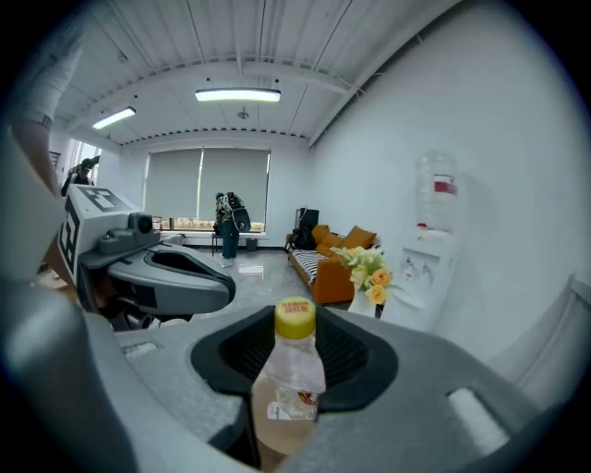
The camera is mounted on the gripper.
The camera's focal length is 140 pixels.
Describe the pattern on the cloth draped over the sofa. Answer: The cloth has black and white stripes.
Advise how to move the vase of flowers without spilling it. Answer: Keep it upright and move slowly.
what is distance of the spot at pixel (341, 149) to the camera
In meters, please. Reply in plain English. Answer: Estimated at 2.09 metres.
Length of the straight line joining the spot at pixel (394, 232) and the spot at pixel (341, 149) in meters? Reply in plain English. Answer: It's about 1.74 metres.
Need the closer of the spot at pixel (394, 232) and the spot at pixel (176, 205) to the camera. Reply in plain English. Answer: That's the spot at pixel (394, 232).
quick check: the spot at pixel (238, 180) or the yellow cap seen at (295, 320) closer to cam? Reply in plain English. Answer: The yellow cap seen at (295, 320) is nearer.
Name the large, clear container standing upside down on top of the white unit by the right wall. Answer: A water cooler jug
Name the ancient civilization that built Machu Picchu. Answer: The Inca
